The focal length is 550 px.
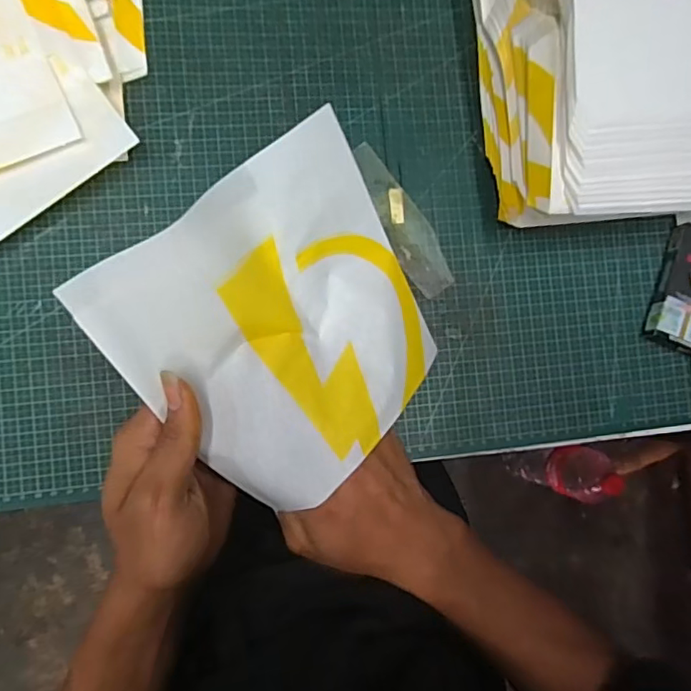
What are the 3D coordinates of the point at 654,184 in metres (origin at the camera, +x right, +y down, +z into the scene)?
(0.232, -0.121, 0.417)

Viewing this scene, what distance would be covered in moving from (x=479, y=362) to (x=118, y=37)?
0.355m

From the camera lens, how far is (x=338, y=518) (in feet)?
1.024

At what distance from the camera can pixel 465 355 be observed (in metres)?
0.427

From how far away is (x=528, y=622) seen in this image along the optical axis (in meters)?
0.362

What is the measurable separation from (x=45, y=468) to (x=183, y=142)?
0.814 ft

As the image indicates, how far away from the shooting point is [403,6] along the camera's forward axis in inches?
17.28

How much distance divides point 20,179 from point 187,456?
9.24 inches

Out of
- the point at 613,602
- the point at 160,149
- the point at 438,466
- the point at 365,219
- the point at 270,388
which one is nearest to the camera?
the point at 270,388

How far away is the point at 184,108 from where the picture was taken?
0.405 metres

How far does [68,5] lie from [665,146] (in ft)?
1.422

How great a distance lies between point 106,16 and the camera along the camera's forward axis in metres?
0.393

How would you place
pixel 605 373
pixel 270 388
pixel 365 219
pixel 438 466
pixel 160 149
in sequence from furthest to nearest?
pixel 438 466, pixel 605 373, pixel 160 149, pixel 365 219, pixel 270 388

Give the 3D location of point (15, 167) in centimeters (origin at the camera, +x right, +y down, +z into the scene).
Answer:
(-21.8, -11.7, 36.6)

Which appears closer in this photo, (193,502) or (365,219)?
(193,502)

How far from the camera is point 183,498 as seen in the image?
26.9cm

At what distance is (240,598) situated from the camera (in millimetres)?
439

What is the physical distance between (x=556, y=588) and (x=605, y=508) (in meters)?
0.192

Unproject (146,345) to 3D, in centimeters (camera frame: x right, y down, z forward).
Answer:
(-9.7, 0.0, 27.0)

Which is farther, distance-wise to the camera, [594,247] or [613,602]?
[613,602]

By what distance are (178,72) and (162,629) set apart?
369 millimetres

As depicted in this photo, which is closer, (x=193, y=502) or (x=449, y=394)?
(x=193, y=502)

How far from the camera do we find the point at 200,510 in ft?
0.909
